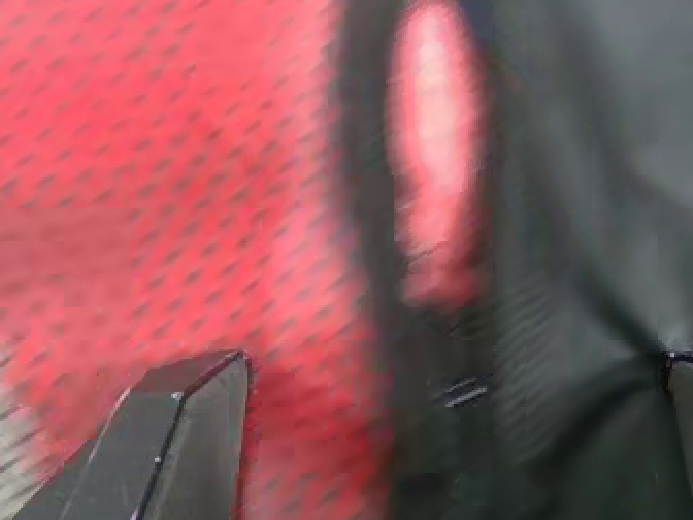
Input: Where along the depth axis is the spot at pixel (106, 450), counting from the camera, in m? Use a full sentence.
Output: Along the camera's viewing axis, the spot at pixel (106, 450) is 0.072 m out.
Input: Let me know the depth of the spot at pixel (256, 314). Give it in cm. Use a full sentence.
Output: Along the camera's viewing axis, the spot at pixel (256, 314) is 10.4 cm out.
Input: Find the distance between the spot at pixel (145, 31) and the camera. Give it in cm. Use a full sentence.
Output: Measured from the camera, the spot at pixel (145, 31) is 11.4 cm away.
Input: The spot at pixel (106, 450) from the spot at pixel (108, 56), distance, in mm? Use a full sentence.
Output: The distance from the spot at pixel (106, 450) to the spot at pixel (108, 56) is 60 mm.
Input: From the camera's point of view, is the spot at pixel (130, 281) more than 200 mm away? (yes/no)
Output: No
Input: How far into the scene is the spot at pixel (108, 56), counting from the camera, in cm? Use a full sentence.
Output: The depth of the spot at pixel (108, 56) is 11.1 cm.
